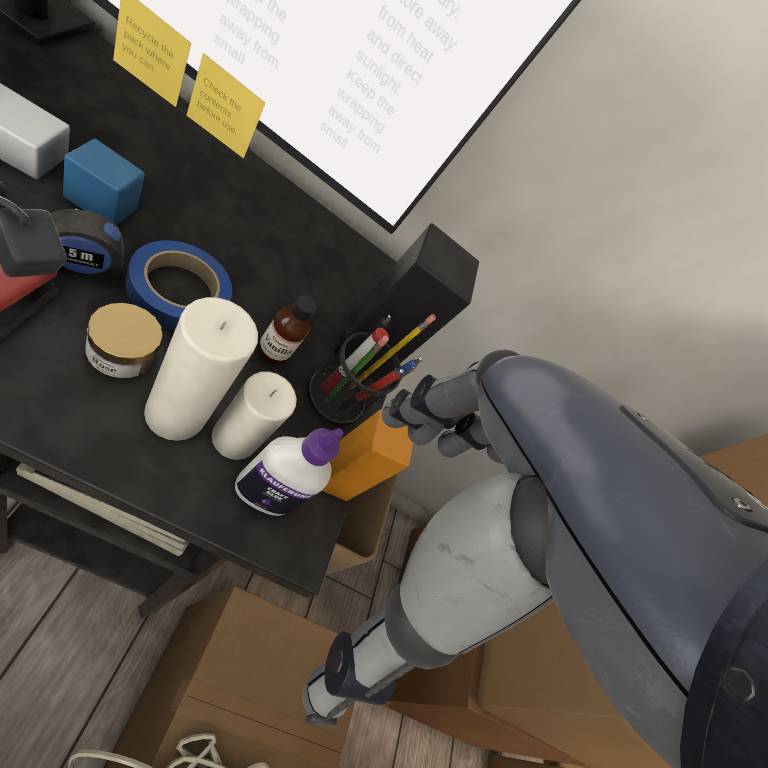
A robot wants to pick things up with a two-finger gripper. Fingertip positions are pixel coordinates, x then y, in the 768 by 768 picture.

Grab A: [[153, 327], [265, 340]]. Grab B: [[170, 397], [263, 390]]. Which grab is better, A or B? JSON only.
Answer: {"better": "A", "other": "slips"}

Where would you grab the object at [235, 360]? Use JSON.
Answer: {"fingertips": [[163, 317], [260, 364]]}

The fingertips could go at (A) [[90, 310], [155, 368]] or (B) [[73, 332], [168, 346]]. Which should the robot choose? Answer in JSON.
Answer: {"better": "B", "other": "blocked"}

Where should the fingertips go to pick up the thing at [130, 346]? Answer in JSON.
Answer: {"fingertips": [[78, 340], [163, 352]]}

